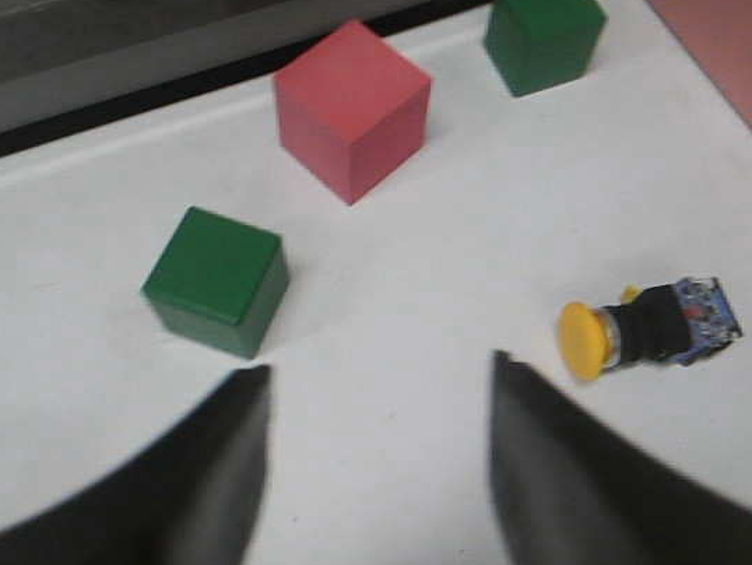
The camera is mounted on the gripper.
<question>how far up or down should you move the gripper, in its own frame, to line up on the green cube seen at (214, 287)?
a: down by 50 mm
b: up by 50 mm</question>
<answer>a</answer>
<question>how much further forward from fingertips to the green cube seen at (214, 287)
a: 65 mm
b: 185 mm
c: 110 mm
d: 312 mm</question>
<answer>b</answer>
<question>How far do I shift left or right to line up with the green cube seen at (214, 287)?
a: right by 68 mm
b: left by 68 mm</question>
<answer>b</answer>
